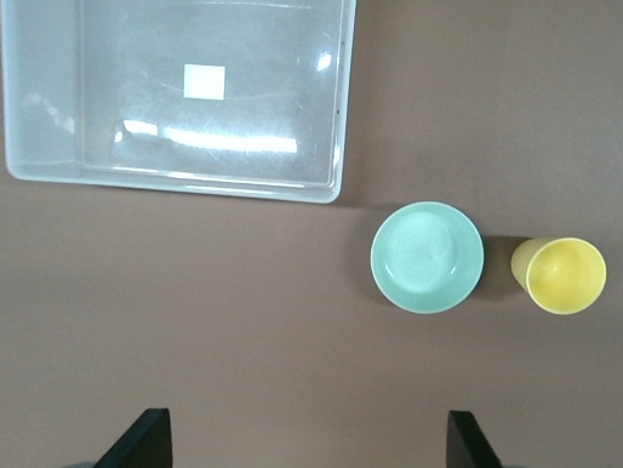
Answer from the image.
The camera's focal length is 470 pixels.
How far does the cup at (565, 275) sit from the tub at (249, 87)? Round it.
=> 40 cm
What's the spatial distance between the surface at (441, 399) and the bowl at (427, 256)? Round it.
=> 18 cm
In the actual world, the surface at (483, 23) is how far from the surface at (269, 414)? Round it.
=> 51 cm
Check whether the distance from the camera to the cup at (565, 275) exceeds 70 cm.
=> no
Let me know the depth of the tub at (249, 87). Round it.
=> 53 cm
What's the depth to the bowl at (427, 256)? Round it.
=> 53 cm
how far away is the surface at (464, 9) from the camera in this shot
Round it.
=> 50 cm
